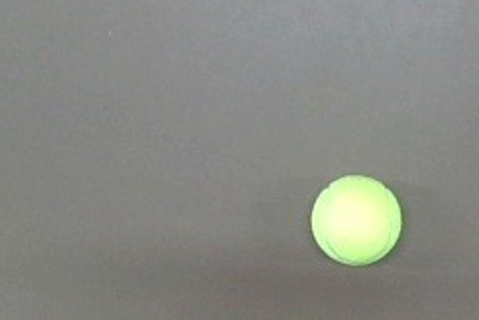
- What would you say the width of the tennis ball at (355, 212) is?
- The tennis ball at (355, 212): about 0.066 m.
